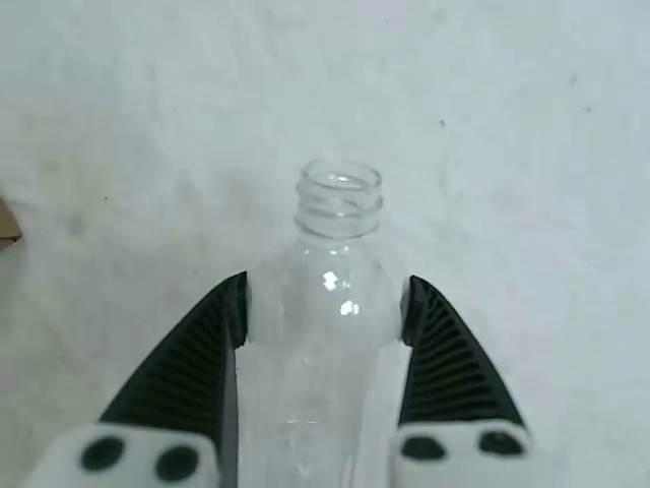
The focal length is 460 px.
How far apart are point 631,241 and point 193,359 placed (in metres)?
0.162

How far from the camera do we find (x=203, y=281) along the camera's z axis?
0.187 meters

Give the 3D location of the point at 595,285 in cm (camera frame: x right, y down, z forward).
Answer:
(9.9, 1.5, 17.4)

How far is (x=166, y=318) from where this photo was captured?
7.43 inches

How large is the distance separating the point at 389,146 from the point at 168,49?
9.7 cm

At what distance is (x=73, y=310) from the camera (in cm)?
19.2

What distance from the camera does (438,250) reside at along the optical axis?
0.585 feet

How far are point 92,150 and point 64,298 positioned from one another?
0.205 feet

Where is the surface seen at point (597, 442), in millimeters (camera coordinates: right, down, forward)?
(102, 77, 177)

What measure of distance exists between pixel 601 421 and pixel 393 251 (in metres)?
0.103

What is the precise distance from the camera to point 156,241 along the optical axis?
0.616ft

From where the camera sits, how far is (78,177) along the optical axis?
0.189 m

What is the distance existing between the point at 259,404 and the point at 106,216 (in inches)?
3.88

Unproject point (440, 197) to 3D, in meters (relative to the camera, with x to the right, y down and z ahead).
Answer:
(0.041, -0.018, 0.177)

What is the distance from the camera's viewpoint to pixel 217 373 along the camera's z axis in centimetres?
9.8

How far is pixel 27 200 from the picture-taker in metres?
0.191

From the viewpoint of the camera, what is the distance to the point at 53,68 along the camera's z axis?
0.188m

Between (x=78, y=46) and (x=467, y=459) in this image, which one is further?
(x=78, y=46)

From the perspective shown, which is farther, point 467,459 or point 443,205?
point 443,205

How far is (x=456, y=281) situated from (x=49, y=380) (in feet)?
0.573
